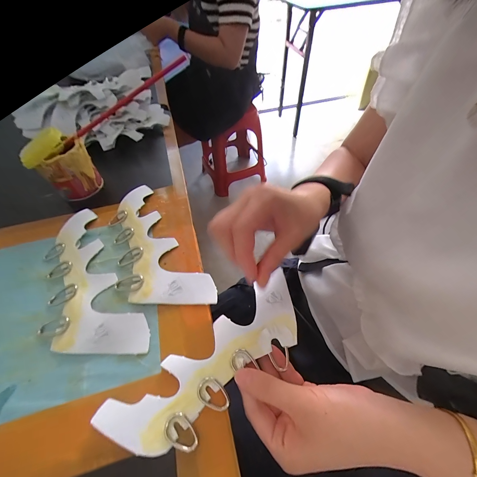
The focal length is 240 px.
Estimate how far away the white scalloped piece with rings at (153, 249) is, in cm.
29.6
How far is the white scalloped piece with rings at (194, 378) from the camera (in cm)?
22.1
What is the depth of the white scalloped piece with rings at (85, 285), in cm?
27.1
